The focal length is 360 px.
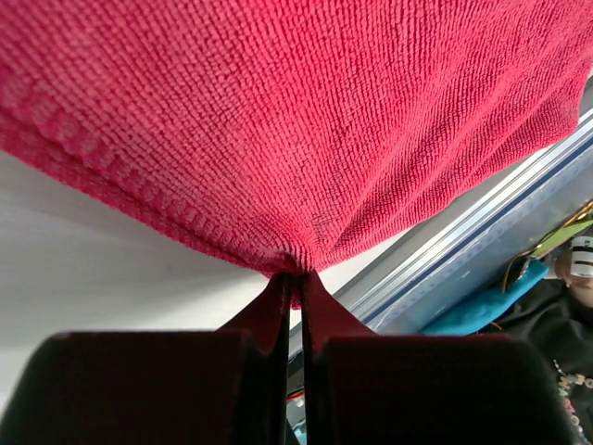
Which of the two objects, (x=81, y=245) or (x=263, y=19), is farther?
(x=81, y=245)

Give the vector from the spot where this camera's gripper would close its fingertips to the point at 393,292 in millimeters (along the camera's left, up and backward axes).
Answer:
(-82, -40, -149)

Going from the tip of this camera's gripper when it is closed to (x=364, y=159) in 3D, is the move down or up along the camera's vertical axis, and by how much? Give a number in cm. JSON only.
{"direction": "up", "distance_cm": 3.6}

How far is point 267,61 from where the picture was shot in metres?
0.07

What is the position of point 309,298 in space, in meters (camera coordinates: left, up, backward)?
(-0.004, -0.022, -0.104)

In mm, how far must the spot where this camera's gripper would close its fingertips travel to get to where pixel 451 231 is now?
163

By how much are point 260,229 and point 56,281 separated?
57mm

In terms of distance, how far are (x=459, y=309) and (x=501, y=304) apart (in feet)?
0.19

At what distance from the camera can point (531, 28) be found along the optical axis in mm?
106

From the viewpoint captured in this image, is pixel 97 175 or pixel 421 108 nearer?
pixel 97 175

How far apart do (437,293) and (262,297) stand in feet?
1.12

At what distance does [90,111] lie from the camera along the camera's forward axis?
0.201ft

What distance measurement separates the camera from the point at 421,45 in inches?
3.32

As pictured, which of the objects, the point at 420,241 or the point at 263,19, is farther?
the point at 420,241

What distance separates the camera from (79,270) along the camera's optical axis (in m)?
0.10

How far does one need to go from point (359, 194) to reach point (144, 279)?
7.6 cm

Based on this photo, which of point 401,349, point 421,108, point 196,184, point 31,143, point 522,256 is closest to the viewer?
point 401,349

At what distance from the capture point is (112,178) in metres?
0.07

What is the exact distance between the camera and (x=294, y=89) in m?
0.08

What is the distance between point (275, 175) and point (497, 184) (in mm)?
205

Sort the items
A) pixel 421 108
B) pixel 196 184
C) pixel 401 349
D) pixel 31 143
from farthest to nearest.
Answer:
1. pixel 421 108
2. pixel 196 184
3. pixel 31 143
4. pixel 401 349

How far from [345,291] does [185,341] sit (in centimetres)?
23.5

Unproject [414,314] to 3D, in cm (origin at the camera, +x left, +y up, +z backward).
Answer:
(-13.8, -10.8, -42.3)

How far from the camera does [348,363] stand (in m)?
0.03

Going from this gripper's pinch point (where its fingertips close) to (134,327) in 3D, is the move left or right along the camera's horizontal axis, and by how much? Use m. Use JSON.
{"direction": "left", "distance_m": 0.059}

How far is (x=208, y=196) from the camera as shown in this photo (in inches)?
3.45

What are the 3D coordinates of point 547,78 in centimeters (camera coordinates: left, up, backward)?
(-9.1, 5.2, -13.1)
